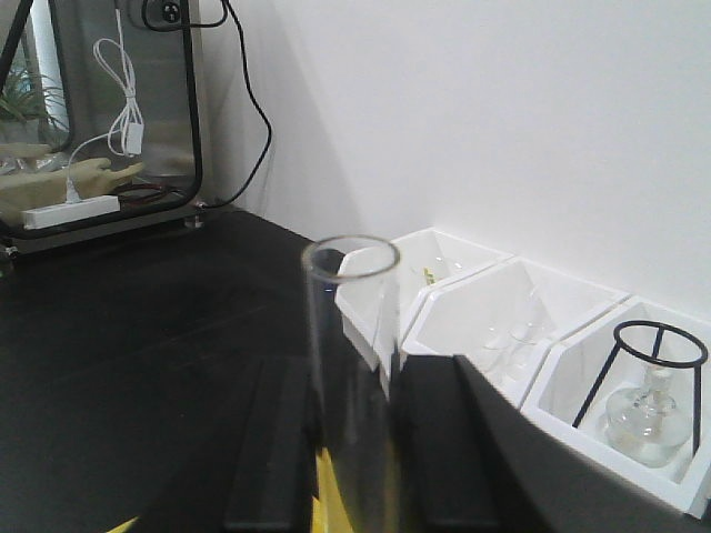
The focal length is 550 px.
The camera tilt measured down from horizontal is 24 degrees.
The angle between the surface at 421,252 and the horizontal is 77 degrees.
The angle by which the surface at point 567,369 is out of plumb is 8 degrees.
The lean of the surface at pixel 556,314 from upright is 4 degrees.
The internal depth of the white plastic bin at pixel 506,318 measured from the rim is 10.5 centimetres.
